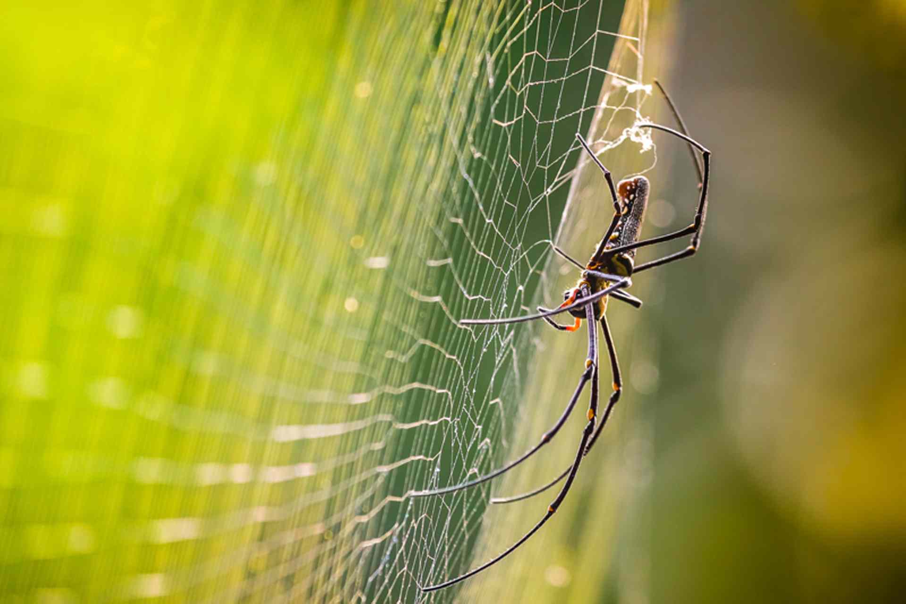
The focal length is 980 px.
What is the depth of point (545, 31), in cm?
25.3
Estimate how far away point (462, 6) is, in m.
0.226
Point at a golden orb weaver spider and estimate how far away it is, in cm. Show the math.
Position in the image: (591, 308)
Opposite edges: (454, 583), (682, 120)
Size in pixels = √((682 − 454)² + (583 − 120)²) = 516 px
Actual size ≈ 12.5 cm
Distance = focal length × actual size ÷ size in pixels = 980 × 12.5 ÷ 516 = 23.7 cm
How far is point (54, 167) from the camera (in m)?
0.134
